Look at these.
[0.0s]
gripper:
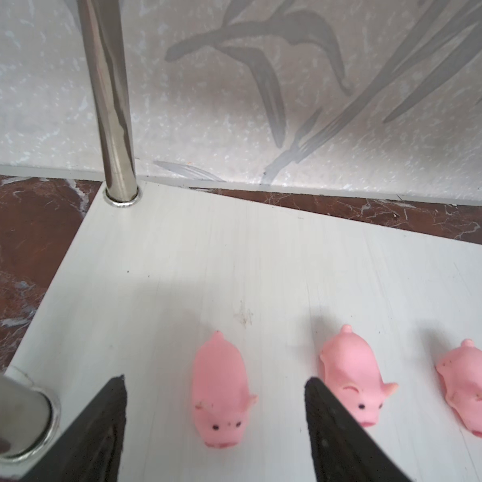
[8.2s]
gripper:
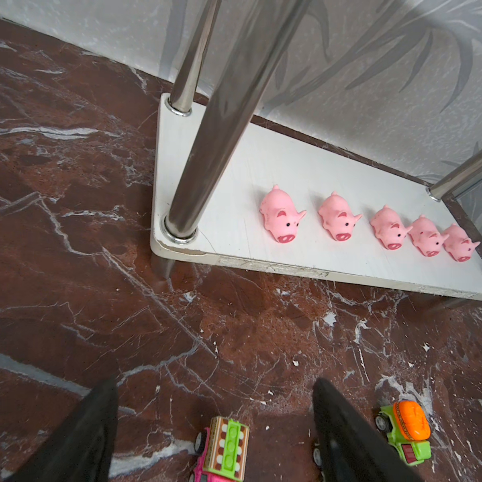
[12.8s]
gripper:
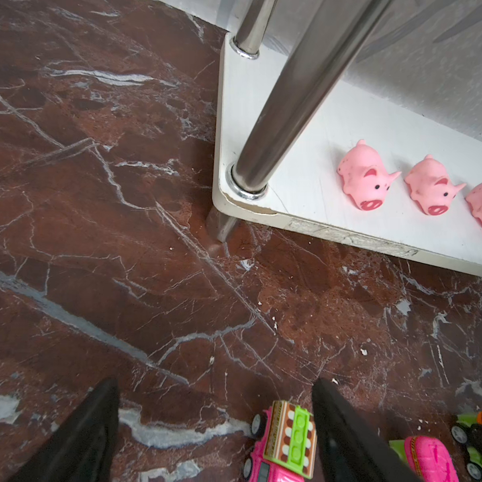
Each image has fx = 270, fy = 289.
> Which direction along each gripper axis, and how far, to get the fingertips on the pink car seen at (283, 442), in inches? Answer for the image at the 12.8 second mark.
1 inch right, 3 inches down and 1 inch forward.
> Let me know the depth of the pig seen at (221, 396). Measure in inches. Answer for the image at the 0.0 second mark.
~5 inches.
